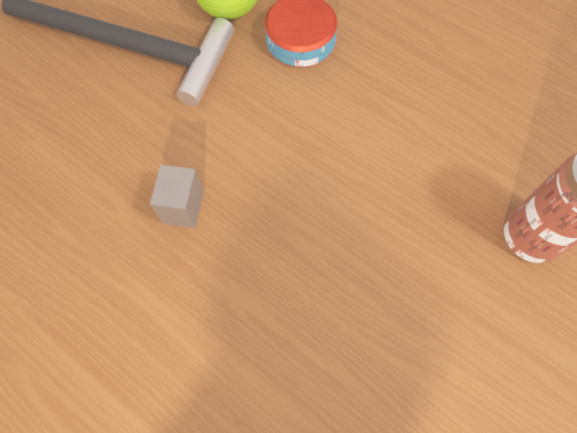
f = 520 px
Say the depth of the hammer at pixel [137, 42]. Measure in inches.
~24.0 inches
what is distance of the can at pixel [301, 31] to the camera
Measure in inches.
~23.5 inches
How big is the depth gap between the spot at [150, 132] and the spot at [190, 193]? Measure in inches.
~3.2 inches
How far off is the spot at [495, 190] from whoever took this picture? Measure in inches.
~21.9 inches
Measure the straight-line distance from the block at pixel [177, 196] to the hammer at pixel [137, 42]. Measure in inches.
~8.9 inches
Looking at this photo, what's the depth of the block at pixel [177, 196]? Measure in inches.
~19.8 inches
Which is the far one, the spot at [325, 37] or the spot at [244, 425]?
The spot at [325, 37]
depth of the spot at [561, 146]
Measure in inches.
~22.6 inches
